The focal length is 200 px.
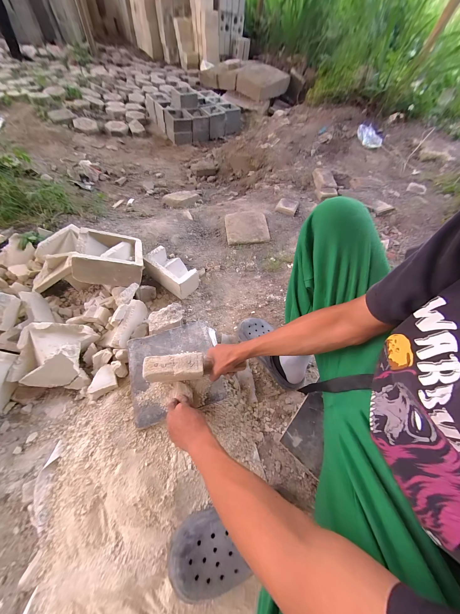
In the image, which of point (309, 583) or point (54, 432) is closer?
point (309, 583)

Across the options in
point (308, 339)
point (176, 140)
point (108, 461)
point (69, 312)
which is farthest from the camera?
point (176, 140)

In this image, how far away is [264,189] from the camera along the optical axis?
4.117 ft

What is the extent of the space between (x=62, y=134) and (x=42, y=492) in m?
2.319

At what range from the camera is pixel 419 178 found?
1372mm

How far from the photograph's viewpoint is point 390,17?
148.3 centimetres

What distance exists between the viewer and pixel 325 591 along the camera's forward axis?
14.8 centimetres

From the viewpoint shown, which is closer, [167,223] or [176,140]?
[167,223]

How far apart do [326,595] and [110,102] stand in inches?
119.78

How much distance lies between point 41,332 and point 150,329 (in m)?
0.288

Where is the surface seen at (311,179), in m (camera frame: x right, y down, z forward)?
(0.529, -0.830, 1.283)

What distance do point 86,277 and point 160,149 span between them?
177.3 centimetres

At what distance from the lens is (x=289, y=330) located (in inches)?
16.09

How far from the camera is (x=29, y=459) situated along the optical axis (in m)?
0.489

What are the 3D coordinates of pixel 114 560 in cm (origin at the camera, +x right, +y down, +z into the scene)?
(-22.0, 48.2, 37.6)

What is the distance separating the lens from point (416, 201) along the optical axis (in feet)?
3.741

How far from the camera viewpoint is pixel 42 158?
141.5 centimetres

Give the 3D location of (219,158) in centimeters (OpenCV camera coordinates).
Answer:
(-9.1, -124.0, 165.3)

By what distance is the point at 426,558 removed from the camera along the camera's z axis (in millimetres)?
184

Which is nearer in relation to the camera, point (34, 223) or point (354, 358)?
point (354, 358)

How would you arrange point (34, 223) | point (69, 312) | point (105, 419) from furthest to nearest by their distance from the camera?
point (34, 223) → point (69, 312) → point (105, 419)

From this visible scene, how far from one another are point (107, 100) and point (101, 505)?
2.972m

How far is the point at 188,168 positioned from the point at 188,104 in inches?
23.35
